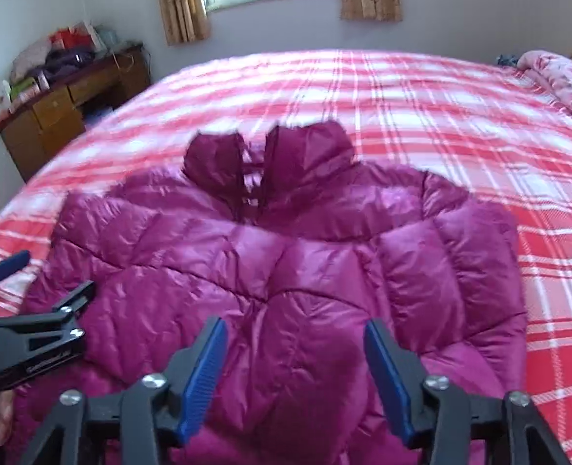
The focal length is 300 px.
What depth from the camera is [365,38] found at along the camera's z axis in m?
1.54

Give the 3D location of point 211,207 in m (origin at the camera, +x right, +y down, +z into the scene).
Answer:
(-0.070, -0.024, 0.274)

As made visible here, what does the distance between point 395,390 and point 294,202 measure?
19.8cm

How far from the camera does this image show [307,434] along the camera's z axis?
11.3cm

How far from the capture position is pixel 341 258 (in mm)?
168

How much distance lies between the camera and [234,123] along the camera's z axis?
1.589ft

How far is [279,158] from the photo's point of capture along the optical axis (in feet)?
0.81

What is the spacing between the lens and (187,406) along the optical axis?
67 mm

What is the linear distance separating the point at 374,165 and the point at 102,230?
9.97 inches

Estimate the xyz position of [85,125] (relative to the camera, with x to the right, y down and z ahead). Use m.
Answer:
(-1.301, -0.716, 1.540)

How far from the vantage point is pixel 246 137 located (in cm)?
43.3

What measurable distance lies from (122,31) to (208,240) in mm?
2554

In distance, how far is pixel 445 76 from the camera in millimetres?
643

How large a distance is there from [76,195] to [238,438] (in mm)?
265

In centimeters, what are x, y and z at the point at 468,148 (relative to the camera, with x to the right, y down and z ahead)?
(24.9, -11.9, 34.4)

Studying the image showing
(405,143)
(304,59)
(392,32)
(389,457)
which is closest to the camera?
(389,457)

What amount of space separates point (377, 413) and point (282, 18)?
81.47 inches

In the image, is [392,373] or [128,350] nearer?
[392,373]

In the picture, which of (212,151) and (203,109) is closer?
(212,151)

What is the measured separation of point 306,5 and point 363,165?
1827 millimetres

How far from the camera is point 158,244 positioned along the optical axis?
0.20 m

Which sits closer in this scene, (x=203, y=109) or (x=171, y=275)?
(x=171, y=275)

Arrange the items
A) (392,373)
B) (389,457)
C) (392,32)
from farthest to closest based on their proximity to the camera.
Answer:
(392,32)
(389,457)
(392,373)
